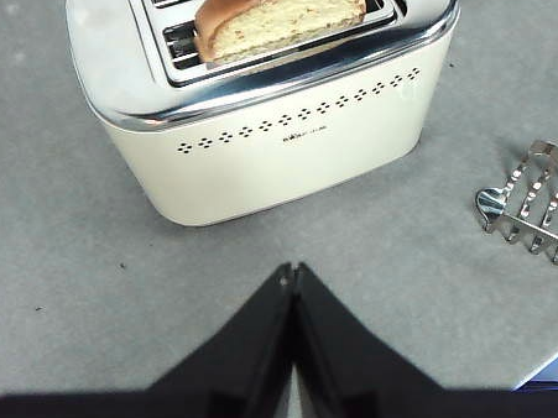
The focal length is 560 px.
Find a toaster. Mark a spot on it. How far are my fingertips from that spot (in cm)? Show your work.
Where the fingertips would meet: pixel (292, 281), depth ~ 13.3 cm
Toaster: pixel (235, 139), depth ~ 35.6 cm
Forward = object depth - fingertip depth = 35.6 - 13.3 = 22.3 cm
Right of the fingertips ~ -3.6 cm
Down from the fingertips ~ -4.5 cm
Straight-line distance = sqrt(forward**2 + right**2 + down**2) = sqrt(22.3**2 + (-3.6)**2 + (-4.5)**2) = 23.0 cm
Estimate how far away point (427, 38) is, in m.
0.344
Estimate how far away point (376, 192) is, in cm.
49.3
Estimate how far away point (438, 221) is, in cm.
47.9
